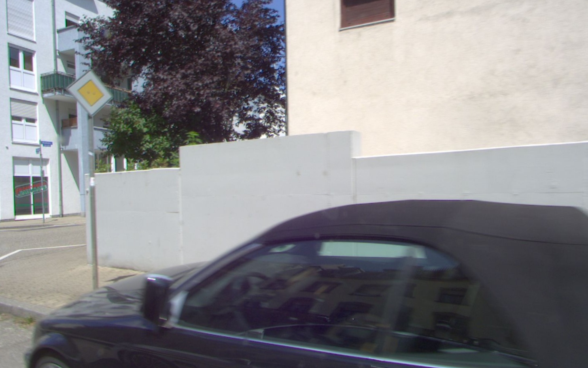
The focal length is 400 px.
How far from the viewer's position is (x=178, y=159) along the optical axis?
26.0 ft

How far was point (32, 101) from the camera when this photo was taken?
22.6 m

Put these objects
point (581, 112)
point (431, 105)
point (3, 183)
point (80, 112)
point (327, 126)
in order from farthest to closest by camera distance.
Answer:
point (80, 112), point (3, 183), point (327, 126), point (431, 105), point (581, 112)

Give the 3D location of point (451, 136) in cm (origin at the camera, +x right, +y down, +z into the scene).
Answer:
(249, -71, 624)

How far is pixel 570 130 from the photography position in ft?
18.1

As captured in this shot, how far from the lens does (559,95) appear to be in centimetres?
557

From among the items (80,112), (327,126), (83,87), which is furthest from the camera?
(80,112)

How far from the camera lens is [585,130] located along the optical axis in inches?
214

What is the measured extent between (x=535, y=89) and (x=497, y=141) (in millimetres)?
847

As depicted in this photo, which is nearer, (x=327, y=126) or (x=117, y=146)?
(x=327, y=126)

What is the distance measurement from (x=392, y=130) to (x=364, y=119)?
1.71ft

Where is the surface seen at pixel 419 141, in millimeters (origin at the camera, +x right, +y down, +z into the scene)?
(2042, -668, 6445)

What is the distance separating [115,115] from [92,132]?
16593 millimetres

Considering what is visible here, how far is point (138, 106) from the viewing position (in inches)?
361

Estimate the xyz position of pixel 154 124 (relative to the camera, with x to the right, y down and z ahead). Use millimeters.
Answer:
(-3107, -1277, 9038)

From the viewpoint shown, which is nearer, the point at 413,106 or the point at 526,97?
the point at 526,97

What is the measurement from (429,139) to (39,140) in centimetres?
2342

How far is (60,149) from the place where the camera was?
23.8 metres

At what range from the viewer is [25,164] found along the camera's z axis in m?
22.2

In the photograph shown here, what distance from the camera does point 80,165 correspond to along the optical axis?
76.5 feet

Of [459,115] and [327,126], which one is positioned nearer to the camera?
[459,115]

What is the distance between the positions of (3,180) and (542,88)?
79.7ft

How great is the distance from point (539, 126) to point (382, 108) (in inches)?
91.8
